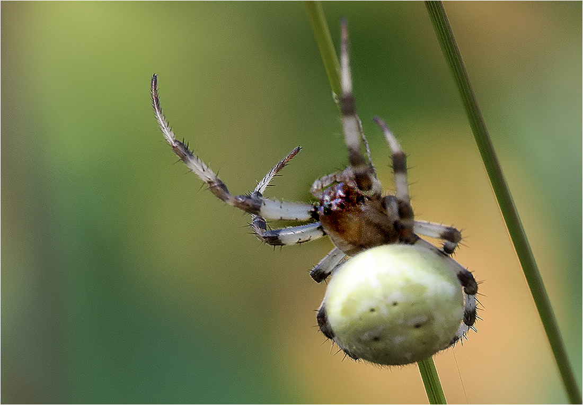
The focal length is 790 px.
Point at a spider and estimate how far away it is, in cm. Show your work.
Pixel: (349, 224)
Endpoints: (153, 75), (468, 329)
Size in pixels = √((468 - 153)² + (329 - 75)²) = 405 px
Real size ≈ 2.9 cm
Depth = focal length · real size / size in pixels = 790 · 2.9 / 405 = 5.7 cm
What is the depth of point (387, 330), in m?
0.05
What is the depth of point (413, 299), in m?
0.05
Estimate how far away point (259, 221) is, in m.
0.06
